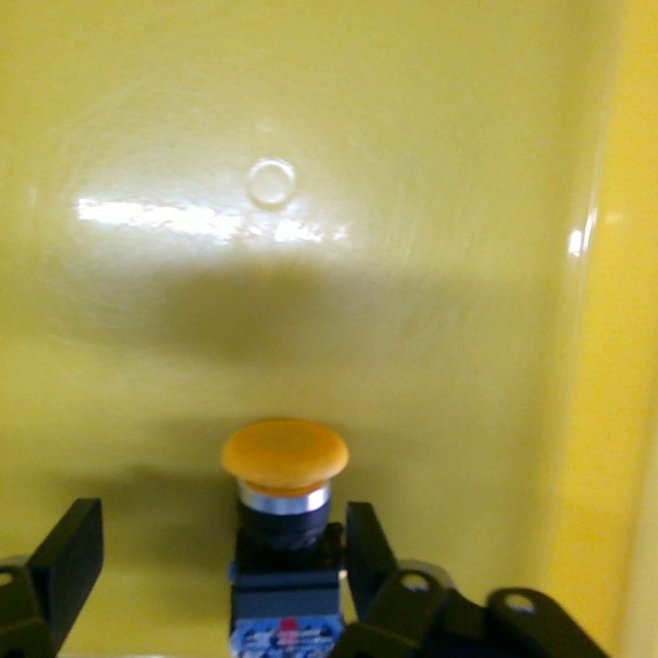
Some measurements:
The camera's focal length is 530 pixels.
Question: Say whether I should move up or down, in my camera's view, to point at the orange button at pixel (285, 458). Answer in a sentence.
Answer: Per the wrist feed, pointing the jaws at the orange button at pixel (285, 458) needs a move up.

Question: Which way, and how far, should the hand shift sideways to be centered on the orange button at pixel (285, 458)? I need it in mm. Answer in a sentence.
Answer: The left-right offset of the orange button at pixel (285, 458) with respect to the end effector is 18 mm right.

